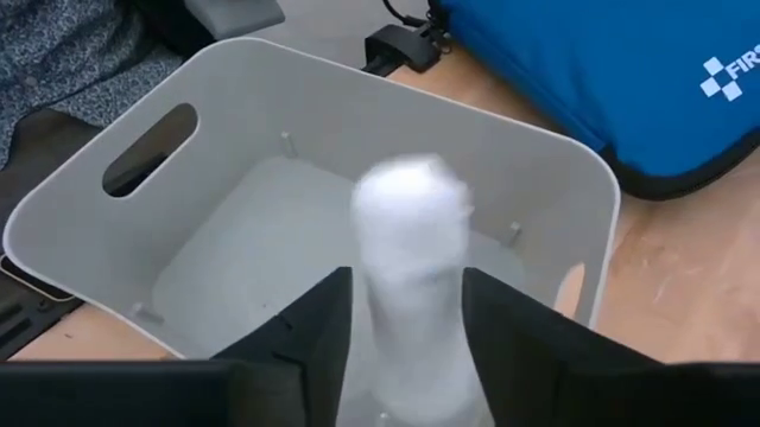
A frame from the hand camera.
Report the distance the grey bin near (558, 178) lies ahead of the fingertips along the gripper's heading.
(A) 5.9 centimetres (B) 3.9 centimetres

A

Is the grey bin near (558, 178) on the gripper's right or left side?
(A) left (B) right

B

